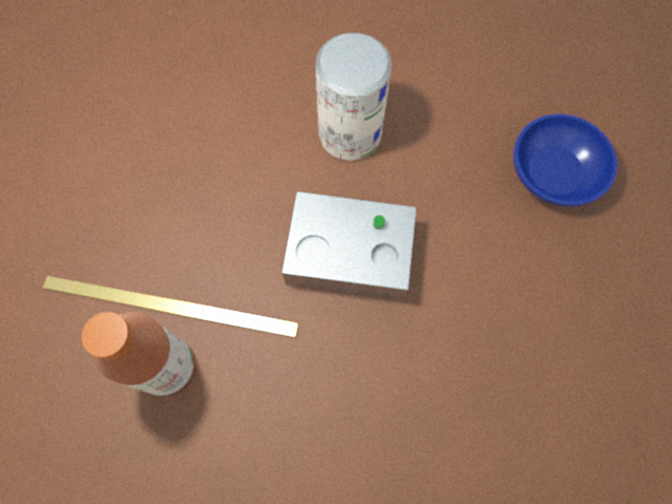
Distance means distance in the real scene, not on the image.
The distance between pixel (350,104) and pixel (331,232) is 4.6 inches.
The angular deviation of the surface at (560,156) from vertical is 90 degrees.
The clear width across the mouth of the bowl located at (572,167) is 3.7 inches.
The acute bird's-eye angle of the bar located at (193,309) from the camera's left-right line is 11 degrees.
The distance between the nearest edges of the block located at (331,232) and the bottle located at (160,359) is 4.2 inches.
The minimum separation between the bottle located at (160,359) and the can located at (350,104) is 9.4 inches.
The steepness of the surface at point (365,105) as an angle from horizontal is 90 degrees.
